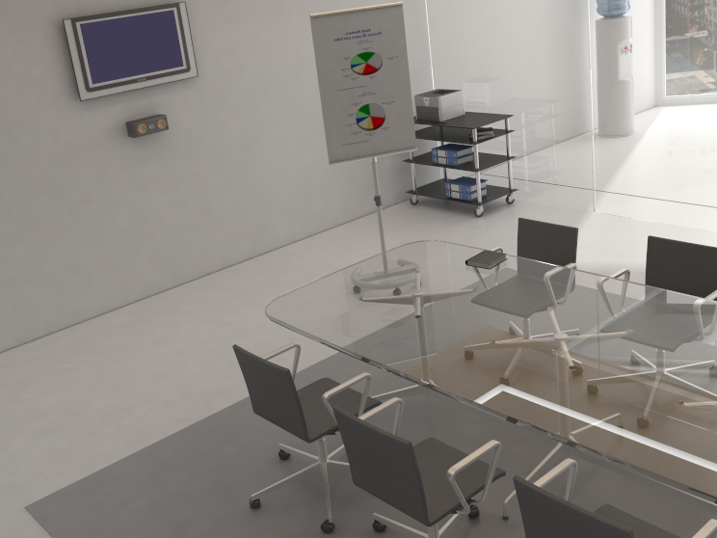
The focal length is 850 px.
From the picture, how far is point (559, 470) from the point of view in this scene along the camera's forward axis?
3041 millimetres

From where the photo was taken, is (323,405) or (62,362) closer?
(323,405)

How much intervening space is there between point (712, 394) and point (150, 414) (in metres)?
3.21

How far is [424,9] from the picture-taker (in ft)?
27.5

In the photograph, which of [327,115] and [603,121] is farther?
[603,121]

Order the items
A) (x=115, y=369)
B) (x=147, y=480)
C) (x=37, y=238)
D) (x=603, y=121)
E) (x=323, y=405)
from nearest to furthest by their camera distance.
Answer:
1. (x=323, y=405)
2. (x=147, y=480)
3. (x=115, y=369)
4. (x=37, y=238)
5. (x=603, y=121)

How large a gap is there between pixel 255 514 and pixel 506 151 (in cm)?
508

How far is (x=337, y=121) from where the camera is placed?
6.04m

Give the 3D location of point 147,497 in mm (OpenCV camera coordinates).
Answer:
(-1051, 1140, 4312)

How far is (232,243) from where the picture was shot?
7.42 meters

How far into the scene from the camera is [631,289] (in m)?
4.22

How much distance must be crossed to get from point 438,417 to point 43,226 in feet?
11.1

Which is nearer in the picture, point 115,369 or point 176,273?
point 115,369

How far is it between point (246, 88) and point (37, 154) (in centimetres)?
187

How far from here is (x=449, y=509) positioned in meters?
3.26

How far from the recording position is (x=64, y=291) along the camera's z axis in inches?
255

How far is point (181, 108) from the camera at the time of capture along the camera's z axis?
6.84 meters

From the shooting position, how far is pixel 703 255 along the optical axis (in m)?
4.45

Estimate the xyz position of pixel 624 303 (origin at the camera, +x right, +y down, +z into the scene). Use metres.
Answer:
(1.27, 0.16, 4.09)

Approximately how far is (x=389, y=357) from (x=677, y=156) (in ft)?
13.4

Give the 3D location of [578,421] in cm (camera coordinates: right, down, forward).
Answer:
(81, 56, 318)

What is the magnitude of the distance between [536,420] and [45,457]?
292cm

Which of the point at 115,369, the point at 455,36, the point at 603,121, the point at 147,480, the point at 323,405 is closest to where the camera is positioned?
the point at 323,405
